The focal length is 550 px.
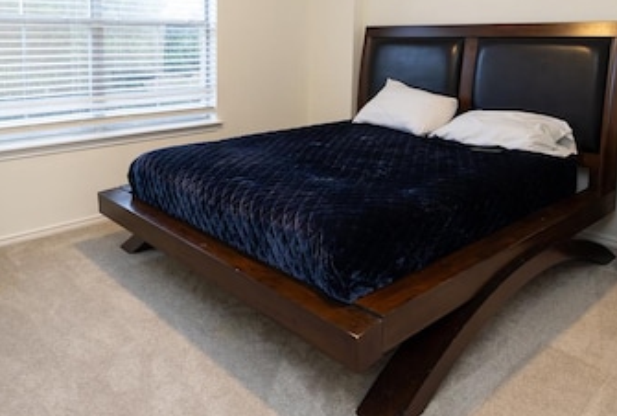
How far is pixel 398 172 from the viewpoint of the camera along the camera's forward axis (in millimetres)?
2728

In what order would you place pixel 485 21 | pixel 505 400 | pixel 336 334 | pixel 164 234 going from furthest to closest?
pixel 485 21 → pixel 164 234 → pixel 505 400 → pixel 336 334

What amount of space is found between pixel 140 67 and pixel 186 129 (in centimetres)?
59

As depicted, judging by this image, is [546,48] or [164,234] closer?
[164,234]

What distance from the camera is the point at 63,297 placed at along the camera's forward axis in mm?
2730

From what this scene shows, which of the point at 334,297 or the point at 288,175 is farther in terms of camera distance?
the point at 288,175

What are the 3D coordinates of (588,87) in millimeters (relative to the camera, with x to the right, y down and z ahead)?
(1654, -739, 3408)

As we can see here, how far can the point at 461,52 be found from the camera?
3.93m

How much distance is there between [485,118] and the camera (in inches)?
137

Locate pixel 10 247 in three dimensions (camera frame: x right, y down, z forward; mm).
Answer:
(-1851, 244, 3252)

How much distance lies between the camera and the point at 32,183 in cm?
332

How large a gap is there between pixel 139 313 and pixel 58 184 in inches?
53.0

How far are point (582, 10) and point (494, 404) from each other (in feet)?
8.51

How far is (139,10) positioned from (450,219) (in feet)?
8.54

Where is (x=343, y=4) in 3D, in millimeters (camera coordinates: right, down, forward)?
(289, -1725, 4492)

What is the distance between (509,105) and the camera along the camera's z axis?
12.2 feet

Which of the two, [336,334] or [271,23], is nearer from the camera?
[336,334]

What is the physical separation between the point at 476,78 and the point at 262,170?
1.98 metres

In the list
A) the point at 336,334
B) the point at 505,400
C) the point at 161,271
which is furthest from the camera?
the point at 161,271

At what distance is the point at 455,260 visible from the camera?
2.31m

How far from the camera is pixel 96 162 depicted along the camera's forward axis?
362 cm

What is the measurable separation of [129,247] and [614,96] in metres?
3.00

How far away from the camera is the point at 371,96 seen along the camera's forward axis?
4.43 m
